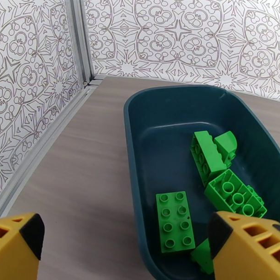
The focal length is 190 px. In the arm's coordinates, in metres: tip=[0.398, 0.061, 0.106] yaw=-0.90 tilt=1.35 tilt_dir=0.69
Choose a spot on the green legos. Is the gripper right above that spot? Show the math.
Green legos: pixel (175, 221)
Spot straight below the gripper: (127, 265)
Error right in the image ≈ 0.046 m
Error up in the image ≈ 0.035 m
Image right, in the arm's axes = (cos(yaw), sin(yaw)) = (cos(-0.90), sin(-0.90)) = (0.622, -0.783)
Image up, in the arm's axes = (-sin(yaw), cos(yaw)) = (0.783, 0.622)
Move = error right × image right + error up × image up = 0.046 × (0.622, -0.783) + 0.035 × (0.783, 0.622) = (0.056, -0.014) m
Goal = tip + move = (0.398, 0.061) + (0.056, -0.014) = (0.454, 0.047) m
Length of the move = √(0.056² + (-0.014)²) = 0.058 m
Lined up (within 0.02 m)? 0.058 ≥ 0.02, so no
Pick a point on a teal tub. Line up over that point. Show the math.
Teal tub: pixel (169, 115)
Spot straight below the gripper: (127, 265)
Error right in the image ≈ 0.068 m
Error up in the image ≈ 0.199 m
Image right, in the arm's axes = (cos(yaw), sin(yaw)) = (cos(-0.90), sin(-0.90)) = (0.622, -0.783)
Image up, in the arm's axes = (-sin(yaw), cos(yaw)) = (0.783, 0.622)
Move = error right × image right + error up × image up = 0.068 × (0.622, -0.783) + 0.199 × (0.783, 0.622) = (0.198, 0.071) m
Goal = tip + move = (0.398, 0.061) + (0.198, 0.071) = (0.596, 0.132) m
Length of the move = √(0.198² + 0.071²) = 0.210 m
Lined up to begin with (within 0.02 m)? 0.210 ≥ 0.02, so no
